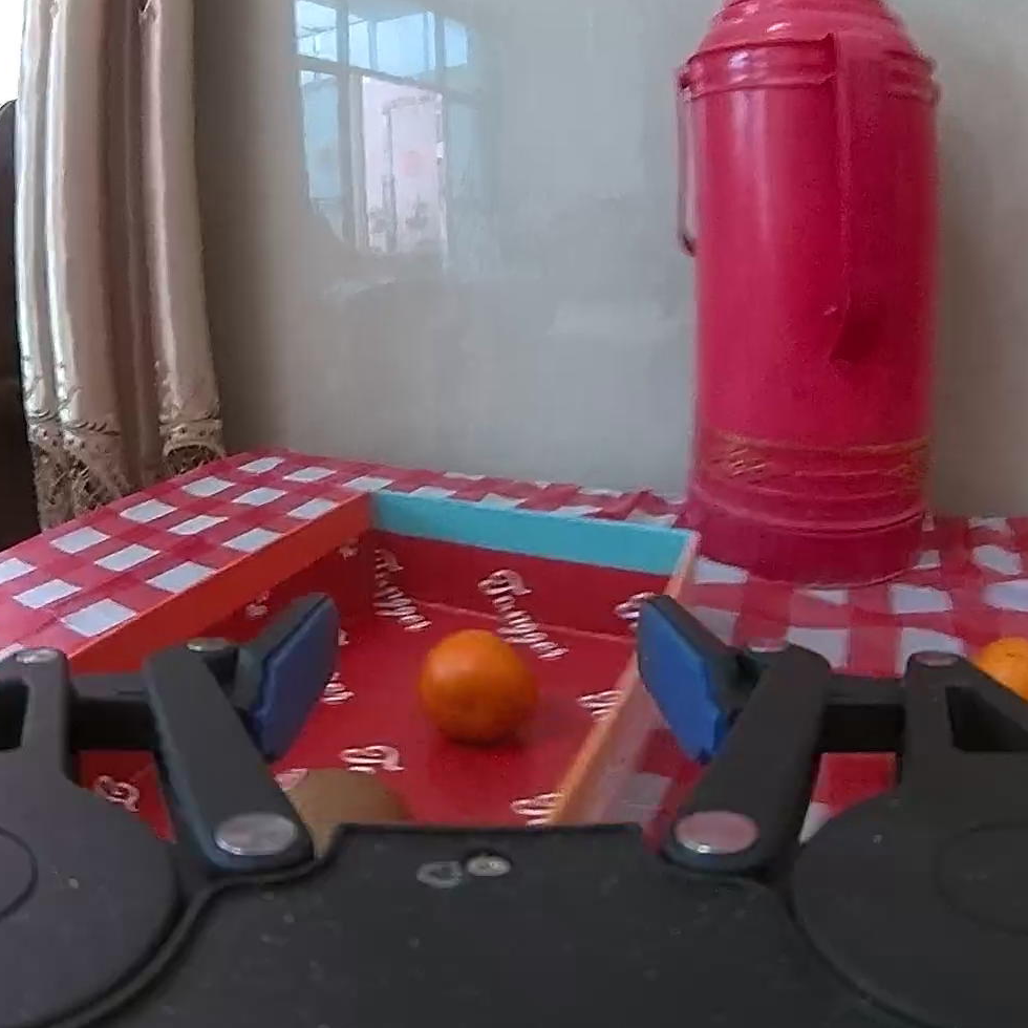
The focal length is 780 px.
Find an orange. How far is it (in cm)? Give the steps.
Pixel: (476, 686)
Edges: (434, 646), (517, 730)
Size in pixels = √((517 - 434)² + (730 - 646)²) = 118 px
Physical size ≈ 4.4 cm
Distance from the camera = focal length · physical size / size in pixels = 780 · 4.4 / 118 = 29.1 cm
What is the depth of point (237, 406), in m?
0.765
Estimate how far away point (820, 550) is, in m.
0.382
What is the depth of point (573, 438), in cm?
60.6
